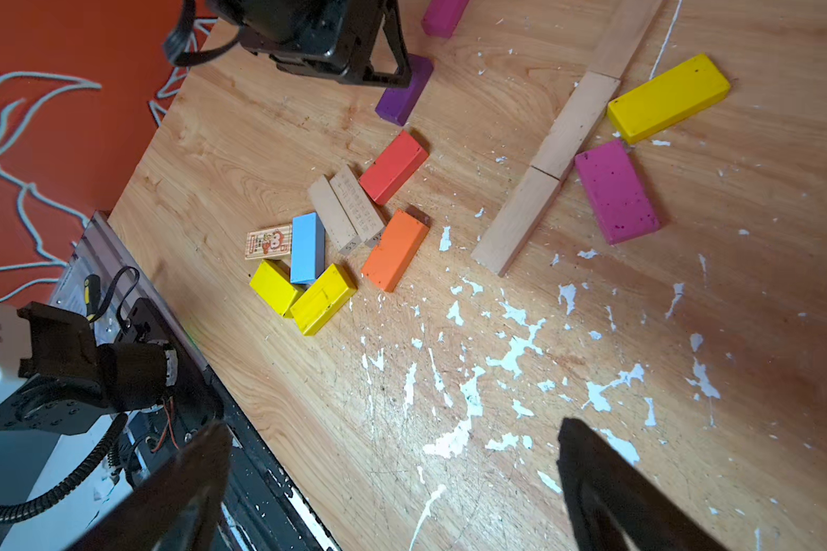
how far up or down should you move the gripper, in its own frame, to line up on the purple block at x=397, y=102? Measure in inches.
The up/down move of the end effector in its own frame that lines it up with the purple block at x=397, y=102 is 1.8 inches up.
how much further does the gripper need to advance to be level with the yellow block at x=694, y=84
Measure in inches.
7.3 inches.
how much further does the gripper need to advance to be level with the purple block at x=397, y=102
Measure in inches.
11.2 inches.
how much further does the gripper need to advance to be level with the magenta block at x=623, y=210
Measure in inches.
5.9 inches.
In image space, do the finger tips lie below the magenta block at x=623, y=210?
Yes.
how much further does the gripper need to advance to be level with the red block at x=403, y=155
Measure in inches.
9.6 inches.
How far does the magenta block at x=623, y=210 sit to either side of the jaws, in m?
0.145 metres to the right.
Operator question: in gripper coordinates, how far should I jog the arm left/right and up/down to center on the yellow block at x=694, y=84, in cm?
It's 19.0 centimetres to the right and 6.8 centimetres up in the gripper's frame.
